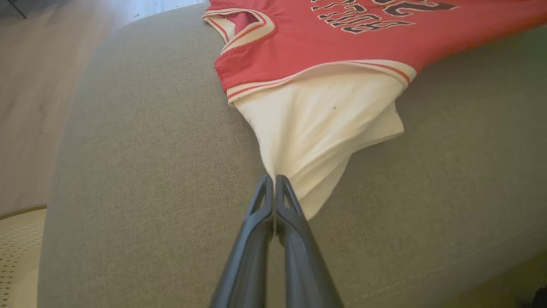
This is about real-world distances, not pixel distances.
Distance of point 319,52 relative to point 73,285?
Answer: 28.7 cm.
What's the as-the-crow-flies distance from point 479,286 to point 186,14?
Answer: 47.6 cm.
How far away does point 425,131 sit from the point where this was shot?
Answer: 18.5 cm.
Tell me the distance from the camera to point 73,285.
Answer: 14.9 cm.
